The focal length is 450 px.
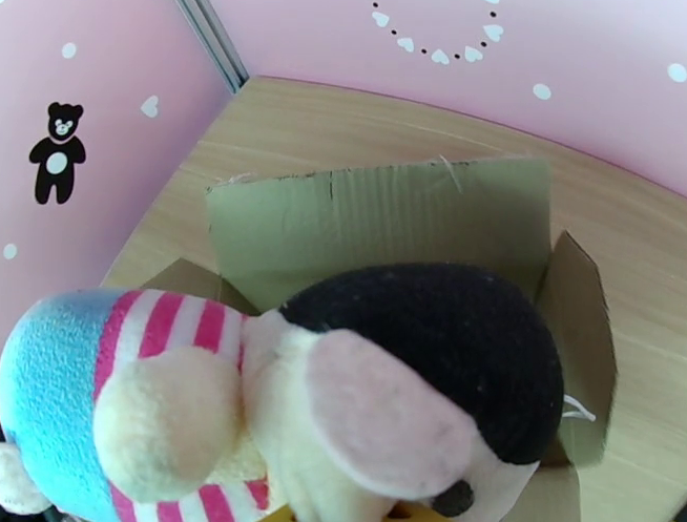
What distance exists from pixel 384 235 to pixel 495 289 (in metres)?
0.190

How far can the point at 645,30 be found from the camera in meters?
0.293

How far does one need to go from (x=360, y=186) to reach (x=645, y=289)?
0.339m

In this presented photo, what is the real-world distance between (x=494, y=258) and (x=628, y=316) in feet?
0.761

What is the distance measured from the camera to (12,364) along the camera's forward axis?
0.275 ft

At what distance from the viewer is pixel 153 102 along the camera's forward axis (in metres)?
0.606

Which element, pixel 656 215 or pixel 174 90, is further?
pixel 174 90

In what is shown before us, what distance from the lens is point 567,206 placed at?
17.68 inches

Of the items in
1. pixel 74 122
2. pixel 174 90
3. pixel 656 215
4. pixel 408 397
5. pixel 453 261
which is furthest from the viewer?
pixel 174 90

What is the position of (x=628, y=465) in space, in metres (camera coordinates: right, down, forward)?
(0.271, 0.188, 0.312)

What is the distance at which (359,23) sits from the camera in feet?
1.646

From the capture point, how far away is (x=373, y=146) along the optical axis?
0.550m

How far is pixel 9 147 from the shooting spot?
426 mm

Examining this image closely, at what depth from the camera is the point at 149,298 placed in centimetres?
9.6

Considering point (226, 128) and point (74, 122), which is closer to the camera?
point (74, 122)

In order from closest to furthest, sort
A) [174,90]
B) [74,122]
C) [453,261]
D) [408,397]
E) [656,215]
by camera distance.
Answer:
[408,397] < [453,261] < [656,215] < [74,122] < [174,90]

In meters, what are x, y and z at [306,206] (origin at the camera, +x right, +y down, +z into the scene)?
(-0.024, -0.035, 0.282)

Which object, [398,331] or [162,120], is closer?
[398,331]

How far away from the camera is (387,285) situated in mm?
86

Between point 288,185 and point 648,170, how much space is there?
44.1 cm

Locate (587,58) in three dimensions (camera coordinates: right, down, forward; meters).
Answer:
(0.254, -0.217, 0.368)

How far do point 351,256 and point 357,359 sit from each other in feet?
0.718
